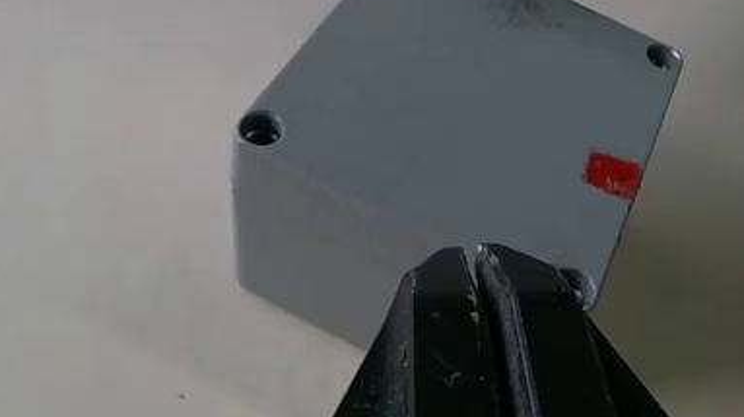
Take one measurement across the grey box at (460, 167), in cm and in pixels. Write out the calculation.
Actual span ≈ 7.1 cm
Edges: (262, 95), (621, 226)
Apparent span = √((621 - 262)² + (226 - 95)²) = 382 px
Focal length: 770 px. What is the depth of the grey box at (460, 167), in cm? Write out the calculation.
Distance from the camera = focal length × actual span / apparent span = 770 × 7.1 / 382 = 14.3 cm
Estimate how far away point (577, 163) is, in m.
0.148
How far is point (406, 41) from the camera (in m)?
0.157
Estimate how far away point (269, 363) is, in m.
0.172
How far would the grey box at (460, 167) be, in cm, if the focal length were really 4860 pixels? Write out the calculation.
Distance from the camera = focal length × actual span / apparent span = 4860 × 7.1 / 382 = 90.3 cm
